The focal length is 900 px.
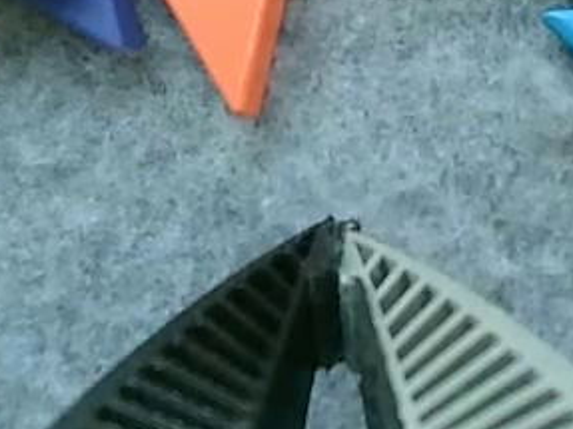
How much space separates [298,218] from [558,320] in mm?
39

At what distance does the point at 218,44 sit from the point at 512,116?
0.043 m

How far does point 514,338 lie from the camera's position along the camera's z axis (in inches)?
3.76

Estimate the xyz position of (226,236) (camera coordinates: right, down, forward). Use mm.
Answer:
(-9, 3, 137)

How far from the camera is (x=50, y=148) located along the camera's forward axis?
145 mm

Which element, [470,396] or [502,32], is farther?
[502,32]

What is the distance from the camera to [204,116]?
0.449ft

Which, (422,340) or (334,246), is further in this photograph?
(334,246)

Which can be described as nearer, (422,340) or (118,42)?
(422,340)

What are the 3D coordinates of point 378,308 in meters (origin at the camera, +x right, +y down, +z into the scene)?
(0.011, 0.011, 0.105)

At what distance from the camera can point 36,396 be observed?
14.7cm

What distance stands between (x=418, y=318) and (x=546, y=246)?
30mm

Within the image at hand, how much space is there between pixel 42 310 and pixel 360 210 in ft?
0.172

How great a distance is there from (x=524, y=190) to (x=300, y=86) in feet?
0.117

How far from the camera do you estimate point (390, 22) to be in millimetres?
127

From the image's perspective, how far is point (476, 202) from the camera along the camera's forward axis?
125 mm

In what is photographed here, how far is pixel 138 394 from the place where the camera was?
0.318ft

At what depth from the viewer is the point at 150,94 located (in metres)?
0.139

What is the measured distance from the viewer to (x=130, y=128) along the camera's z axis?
14.1 cm

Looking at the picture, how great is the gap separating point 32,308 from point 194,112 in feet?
0.130

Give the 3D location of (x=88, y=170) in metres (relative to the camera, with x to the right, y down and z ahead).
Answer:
(-0.030, -0.007, 0.143)
